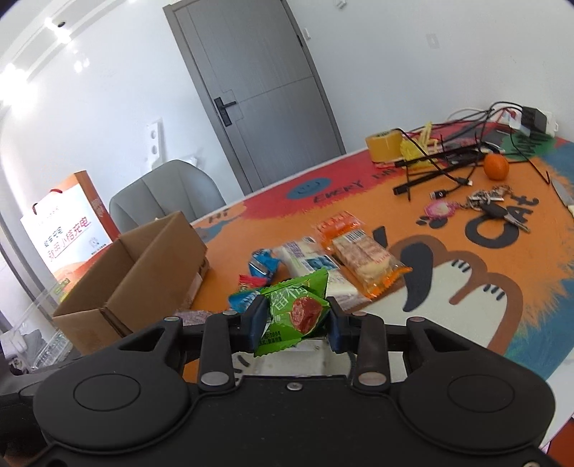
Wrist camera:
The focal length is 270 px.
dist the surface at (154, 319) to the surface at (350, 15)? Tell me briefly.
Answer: Around 134 centimetres.
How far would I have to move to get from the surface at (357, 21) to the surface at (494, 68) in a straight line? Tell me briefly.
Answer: 75 centimetres
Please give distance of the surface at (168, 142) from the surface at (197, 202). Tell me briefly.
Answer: Roughly 106 centimetres.
